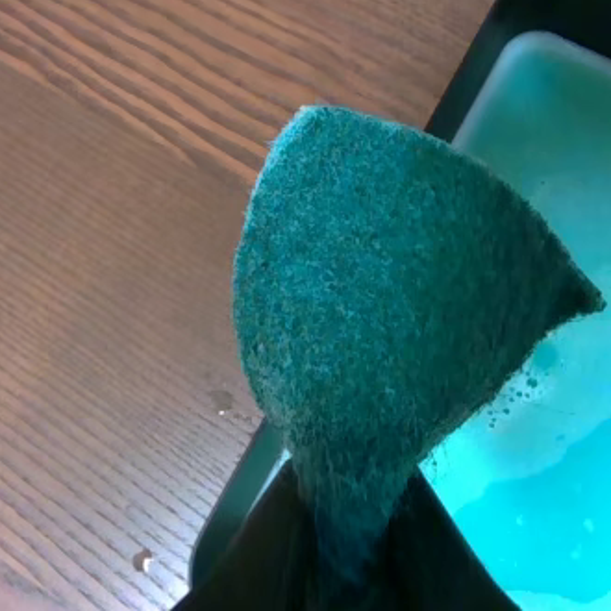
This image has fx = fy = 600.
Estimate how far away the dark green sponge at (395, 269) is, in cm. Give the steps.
Actual size ≈ 4.4 cm
Edges: (266, 414), (486, 169)
Size in pixels = √((486 − 266)² + (414 − 169)²) = 329 px
Distance from the camera = focal length × actual size / size in pixels = 600 × 4.4 / 329 = 8.0 cm
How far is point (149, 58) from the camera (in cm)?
27.2
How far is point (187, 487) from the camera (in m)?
0.241
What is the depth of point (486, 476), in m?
0.229
